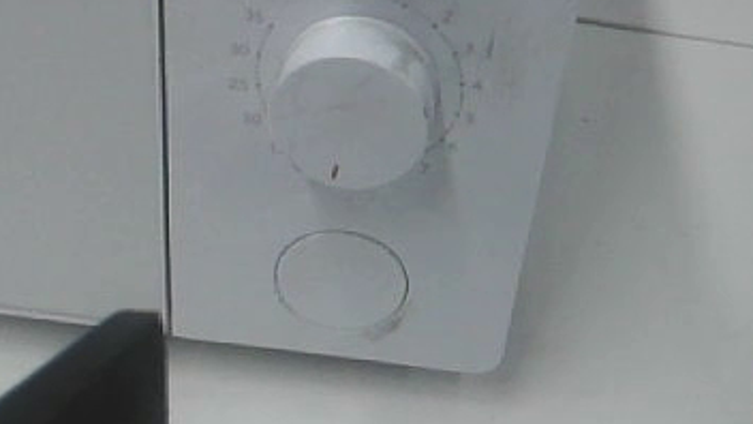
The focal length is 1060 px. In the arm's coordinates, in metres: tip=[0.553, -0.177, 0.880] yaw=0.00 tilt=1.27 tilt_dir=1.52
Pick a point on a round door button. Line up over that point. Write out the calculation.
Round door button: at (343, 279)
Spot straight below the gripper: below the picture
Offset right in the picture ≈ -0.014 m
Offset up in the picture ≈ 0.118 m
Picture right, in the arm's axes = (cos(yaw), sin(yaw)) = (cos(0.00), sin(0.00)) = (1.000, 0.000)
Picture up, in the arm's axes = (-sin(yaw), cos(yaw)) = (0.000, 1.000)
Move = offset right * picture right + offset up * picture up = -0.014 * (1.000, 0.000) + 0.118 * (0.000, 1.000) = (-0.014, 0.118) m
Goal = tip + move = (0.553, -0.177) + (-0.014, 0.118) = (0.539, -0.059) m
Length of the move = sqrt((-0.014)^2 + 0.118^2) = 0.119 m
Lined up before moving (within 0.02 m)? 0.119 >= 0.02, so no
